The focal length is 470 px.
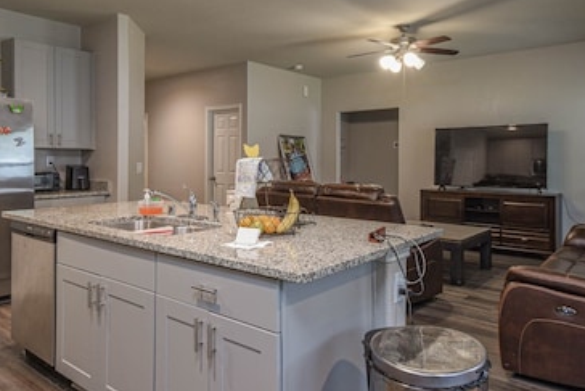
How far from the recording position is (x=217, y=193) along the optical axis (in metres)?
7.27

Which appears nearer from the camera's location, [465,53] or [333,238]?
[333,238]

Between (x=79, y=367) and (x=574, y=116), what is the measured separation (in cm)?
614

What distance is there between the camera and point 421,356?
1547 mm

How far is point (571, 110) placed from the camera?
6.00 meters

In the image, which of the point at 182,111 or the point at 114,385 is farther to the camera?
the point at 182,111

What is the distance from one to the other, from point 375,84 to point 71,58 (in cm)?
467

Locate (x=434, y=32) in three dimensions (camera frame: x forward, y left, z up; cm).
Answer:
(543, -165, 190)

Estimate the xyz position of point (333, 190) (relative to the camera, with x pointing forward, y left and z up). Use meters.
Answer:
(4.33, -0.37, 0.05)

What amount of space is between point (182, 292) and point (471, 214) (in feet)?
17.3

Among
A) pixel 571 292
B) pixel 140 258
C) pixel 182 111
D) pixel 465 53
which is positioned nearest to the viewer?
pixel 140 258

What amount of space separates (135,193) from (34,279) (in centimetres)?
242

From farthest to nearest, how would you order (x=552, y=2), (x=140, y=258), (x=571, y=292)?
(x=552, y=2)
(x=571, y=292)
(x=140, y=258)

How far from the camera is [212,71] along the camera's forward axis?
289 inches

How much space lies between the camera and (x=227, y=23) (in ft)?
16.4

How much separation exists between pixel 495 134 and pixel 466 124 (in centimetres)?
62

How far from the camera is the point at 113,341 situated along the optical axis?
7.26 feet

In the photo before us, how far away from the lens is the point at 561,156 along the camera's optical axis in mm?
6082

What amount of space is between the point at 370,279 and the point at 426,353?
0.45 m

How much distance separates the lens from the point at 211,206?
2.77 metres

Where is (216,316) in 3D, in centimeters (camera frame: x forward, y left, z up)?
(175, 28, -44)

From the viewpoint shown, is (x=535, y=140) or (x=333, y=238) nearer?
(x=333, y=238)

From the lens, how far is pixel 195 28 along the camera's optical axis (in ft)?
16.9
